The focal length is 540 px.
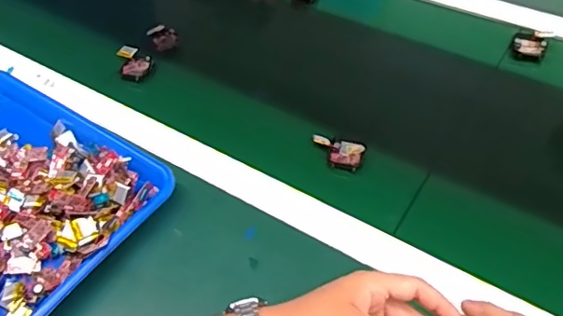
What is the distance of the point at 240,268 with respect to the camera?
50.6 centimetres

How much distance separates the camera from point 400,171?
58.9cm

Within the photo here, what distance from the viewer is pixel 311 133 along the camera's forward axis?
0.620m

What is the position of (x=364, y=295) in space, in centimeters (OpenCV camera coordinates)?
(6.1, 10.4, 41.6)

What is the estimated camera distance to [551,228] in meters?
0.792

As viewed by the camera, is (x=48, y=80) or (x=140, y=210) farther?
(x=48, y=80)

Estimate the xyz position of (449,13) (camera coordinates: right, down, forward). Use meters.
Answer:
(0.225, -0.196, 0.779)

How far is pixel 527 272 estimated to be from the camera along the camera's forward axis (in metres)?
0.802

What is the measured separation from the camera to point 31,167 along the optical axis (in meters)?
0.562

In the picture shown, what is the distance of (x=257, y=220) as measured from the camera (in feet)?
1.747

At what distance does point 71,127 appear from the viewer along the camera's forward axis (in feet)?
1.993

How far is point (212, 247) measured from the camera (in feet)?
1.691

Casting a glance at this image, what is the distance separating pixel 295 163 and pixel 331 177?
46 millimetres

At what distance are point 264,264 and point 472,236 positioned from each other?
440 millimetres

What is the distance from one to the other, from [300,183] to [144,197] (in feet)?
0.564

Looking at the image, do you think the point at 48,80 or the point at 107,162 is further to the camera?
the point at 48,80

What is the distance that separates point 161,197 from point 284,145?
6.34 inches

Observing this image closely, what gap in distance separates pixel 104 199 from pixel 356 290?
0.260 m

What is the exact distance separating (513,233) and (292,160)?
1.289 ft

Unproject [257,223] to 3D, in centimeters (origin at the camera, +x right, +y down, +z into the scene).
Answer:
(-2.4, 6.4, 53.2)
